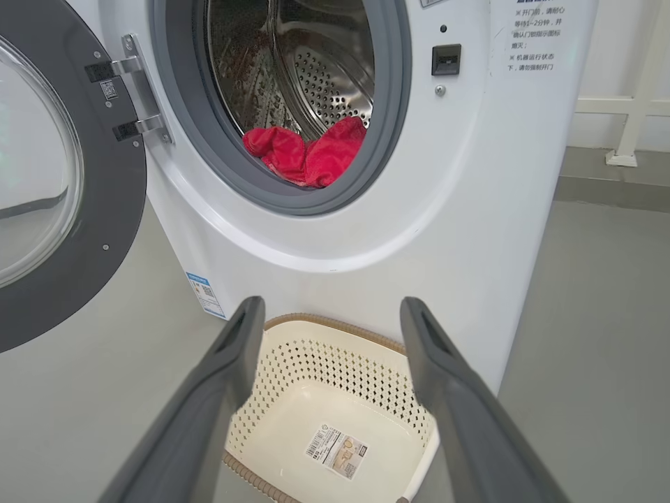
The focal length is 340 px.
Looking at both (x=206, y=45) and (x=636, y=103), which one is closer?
(x=206, y=45)

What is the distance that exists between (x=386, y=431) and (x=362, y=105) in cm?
55.5

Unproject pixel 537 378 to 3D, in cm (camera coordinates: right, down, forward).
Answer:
(30.8, 19.5, 53.0)

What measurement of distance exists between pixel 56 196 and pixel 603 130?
124.6 cm

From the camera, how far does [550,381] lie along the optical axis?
0.52 meters

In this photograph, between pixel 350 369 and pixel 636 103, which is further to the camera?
pixel 636 103

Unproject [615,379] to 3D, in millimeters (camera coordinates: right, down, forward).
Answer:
(417, 191, 512)

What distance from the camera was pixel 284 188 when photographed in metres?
0.48

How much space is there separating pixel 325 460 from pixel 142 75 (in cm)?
57.7

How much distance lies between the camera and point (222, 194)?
20.01 inches

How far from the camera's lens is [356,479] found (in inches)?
17.20

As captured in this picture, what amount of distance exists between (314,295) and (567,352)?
0.42 metres

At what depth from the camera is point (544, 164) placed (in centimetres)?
26.4

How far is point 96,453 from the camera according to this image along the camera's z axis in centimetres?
50.6

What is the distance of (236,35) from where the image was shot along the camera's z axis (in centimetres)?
54.3

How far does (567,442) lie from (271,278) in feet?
1.51

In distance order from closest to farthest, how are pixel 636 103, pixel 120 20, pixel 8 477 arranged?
pixel 120 20, pixel 8 477, pixel 636 103

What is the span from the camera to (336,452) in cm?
46.9

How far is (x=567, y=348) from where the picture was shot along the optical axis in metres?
0.57

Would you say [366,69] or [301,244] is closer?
[301,244]

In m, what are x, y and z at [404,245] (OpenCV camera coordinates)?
(0.074, -0.006, 0.372)

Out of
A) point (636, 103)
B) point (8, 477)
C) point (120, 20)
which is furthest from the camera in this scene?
point (636, 103)

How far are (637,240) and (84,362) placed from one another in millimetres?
1211
